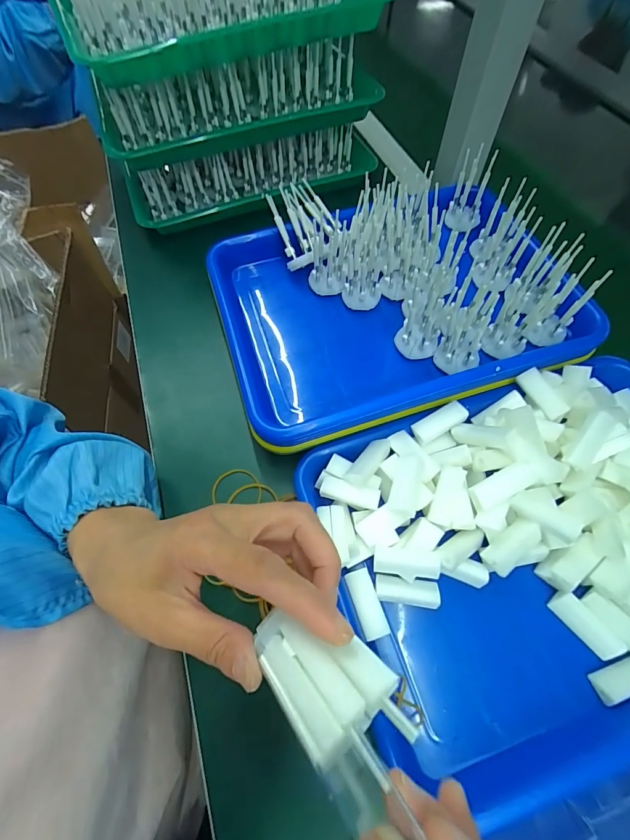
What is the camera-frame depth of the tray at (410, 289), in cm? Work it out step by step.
Opposite edges: (240, 392), (611, 273)
Real span across the line of sight ~ 37.5 cm
Span in the image = sqrt((611 - 240)**2 + (392 - 273)**2) = 390 px
Focal length ~ 370 px
Depth = focal length * real span / span in the image = 370 * 37.5 / 390 = 35.6 cm
